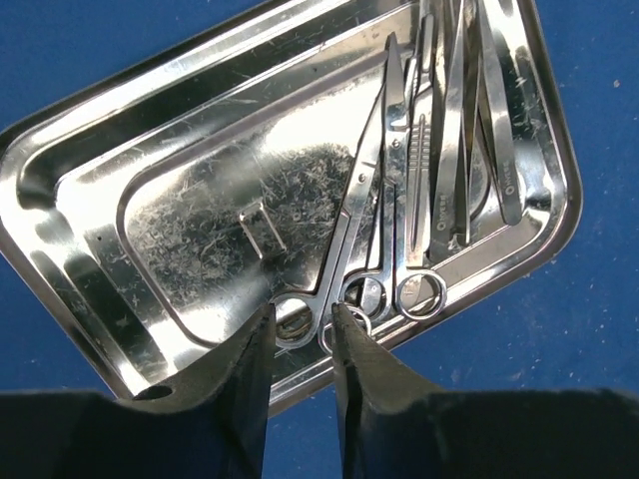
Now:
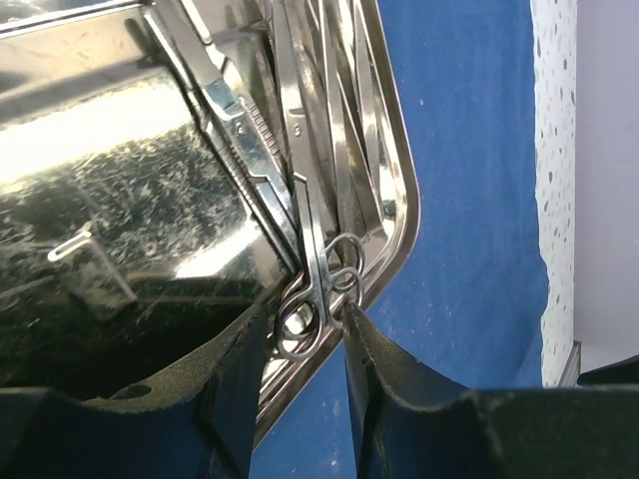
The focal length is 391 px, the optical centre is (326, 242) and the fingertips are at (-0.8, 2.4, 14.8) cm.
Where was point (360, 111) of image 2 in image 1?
[489, 111]
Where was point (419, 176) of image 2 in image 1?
[594, 170]
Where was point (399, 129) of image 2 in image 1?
[561, 125]
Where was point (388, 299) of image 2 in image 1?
[535, 294]
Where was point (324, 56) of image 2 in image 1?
[453, 64]
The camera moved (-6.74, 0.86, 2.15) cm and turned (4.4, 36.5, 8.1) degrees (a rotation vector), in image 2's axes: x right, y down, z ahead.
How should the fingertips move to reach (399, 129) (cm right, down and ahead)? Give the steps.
In image 1: (561, 125)
Lens distortion: small
With the camera's turn undone = (561, 125) rotated by (-4.4, -36.5, -8.1) degrees = (274, 160)
Parallax in x = 274 − 399 = -125 px
Pixels from centre = 274 − 326 = -52 px
Depth = (focal length × move right − pixels from centre × move ahead) / parallax = (391 × (-6.74) − (-52) × 2.15) / (-125) = (-2635.34 − (-111.8)) / (-125) = -2523.54 / (-125) = 20.2 cm
Right of the camera = (x − centre x) × depth / focal length = (399 − 326) × 20.2 / 391 = 3.8 cm
Down from the camera = (y − centre y) × depth / focal length = (129 − 242) × 20.2 / 391 = -5.8 cm
From the fingertips = (right, down, depth) − fingertips = (3.8, -5.8, 20.2) − (-0.8, 2.4, 14.8) = (4.6, -8.2, 5.4) cm
Is that point where the fingertips would close? no
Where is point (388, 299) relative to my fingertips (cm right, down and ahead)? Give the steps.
In image 1: (535, 294)
Lens distortion: small
With the camera's turn undone = (535, 294) rotated by (-4.4, -36.5, -8.1) degrees = (276, 308)
Parallax in x = 276 − 388 = -112 px
Pixels from centre = 276 − 326 = -50 px
Depth = (focal length × move right − pixels from centre × move ahead) / parallax = (391 × (-6.74) − (-50) × 2.15) / (-112) = (-2635.34 − (-107.5)) / (-112) = -2527.84 / (-112) = 22.6 cm
Right of the camera = (x − centre x) × depth / focal length = (388 − 326) × 22.6 / 391 = 3.6 cm
Down from the camera = (y − centre y) × depth / focal length = (299 − 242) × 22.6 / 391 = 3.3 cm
From the fingertips = (right, down, depth) − fingertips = (3.6, 3.3, 22.6) − (-0.8, 2.4, 14.8) = (4.4, 0.9, 7.8) cm
Is that point where the fingertips would close? no
